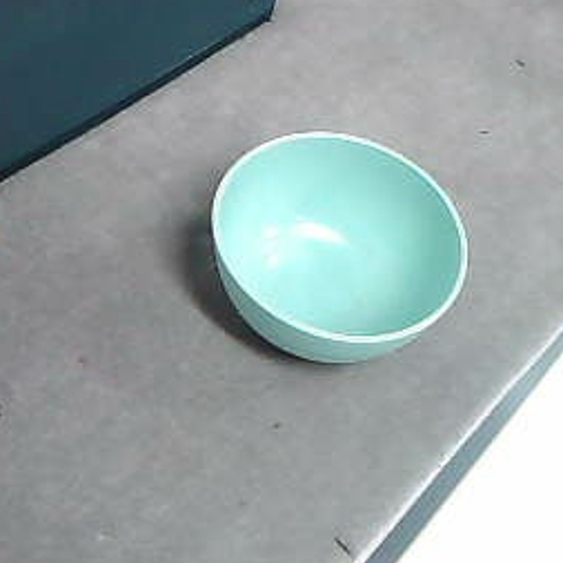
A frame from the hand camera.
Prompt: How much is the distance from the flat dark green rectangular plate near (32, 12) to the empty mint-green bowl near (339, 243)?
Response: Around 22.6 cm.

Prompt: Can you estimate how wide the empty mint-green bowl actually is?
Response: I'd put it at 11.8 cm.

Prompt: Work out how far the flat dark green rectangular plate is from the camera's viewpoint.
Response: 57.9 cm.

